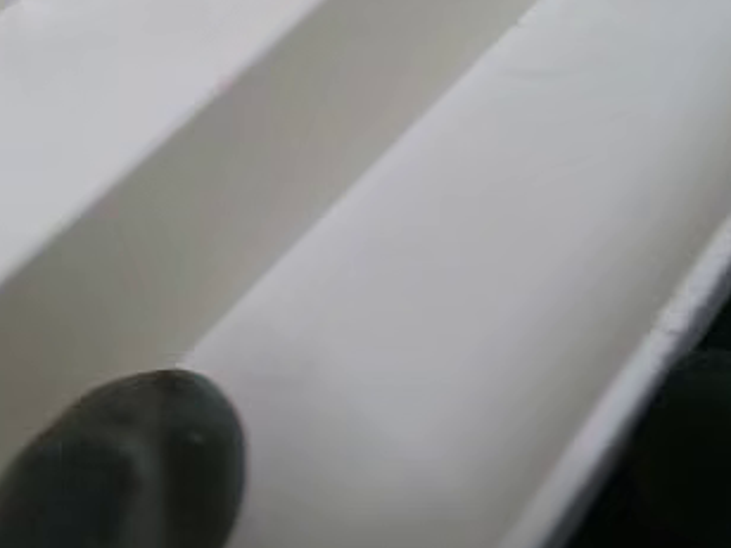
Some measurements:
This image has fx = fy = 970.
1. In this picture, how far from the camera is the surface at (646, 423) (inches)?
3.5
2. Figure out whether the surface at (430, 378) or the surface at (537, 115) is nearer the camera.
surface at (430, 378)
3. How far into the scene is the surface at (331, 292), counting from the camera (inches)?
5.2
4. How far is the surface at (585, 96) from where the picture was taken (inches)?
6.1
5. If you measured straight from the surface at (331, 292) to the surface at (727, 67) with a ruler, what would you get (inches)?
2.8
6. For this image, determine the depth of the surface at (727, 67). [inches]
5.9
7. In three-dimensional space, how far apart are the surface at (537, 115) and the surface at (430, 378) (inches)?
2.2
